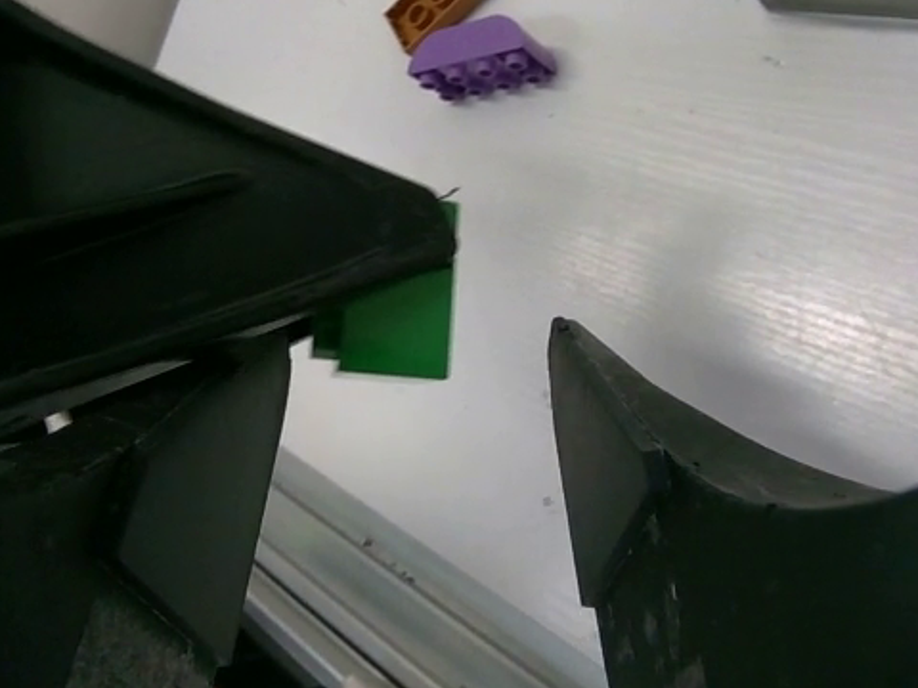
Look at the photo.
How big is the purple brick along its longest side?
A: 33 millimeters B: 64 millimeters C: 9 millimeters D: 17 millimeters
B
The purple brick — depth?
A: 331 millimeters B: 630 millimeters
A
